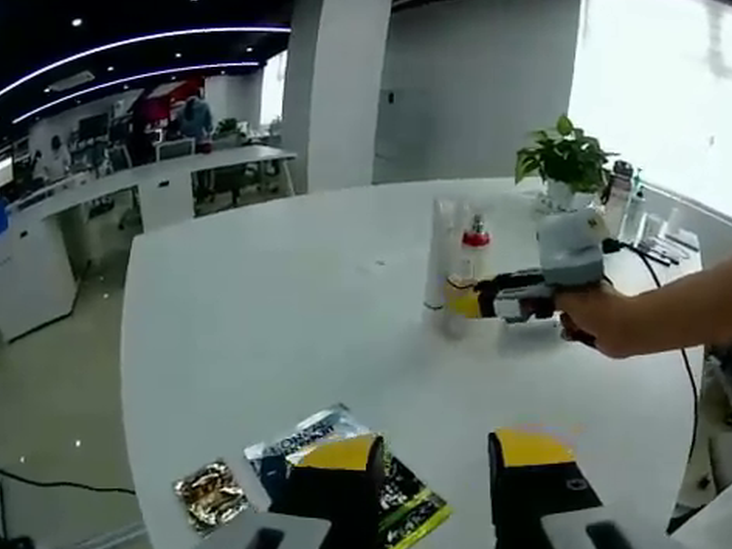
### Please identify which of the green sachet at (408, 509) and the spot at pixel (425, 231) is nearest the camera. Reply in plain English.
That's the green sachet at (408, 509).

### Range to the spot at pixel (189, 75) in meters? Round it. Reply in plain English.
Approximately 4.7 m.

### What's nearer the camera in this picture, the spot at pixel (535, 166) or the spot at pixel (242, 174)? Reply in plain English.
The spot at pixel (535, 166), by the look of it.

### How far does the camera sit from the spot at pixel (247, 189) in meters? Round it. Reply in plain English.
Around 3.5 m.

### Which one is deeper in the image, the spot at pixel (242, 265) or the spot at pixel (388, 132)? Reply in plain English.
The spot at pixel (388, 132), by depth.

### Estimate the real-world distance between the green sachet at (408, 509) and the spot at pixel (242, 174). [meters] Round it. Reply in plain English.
My estimate is 3.4 m.

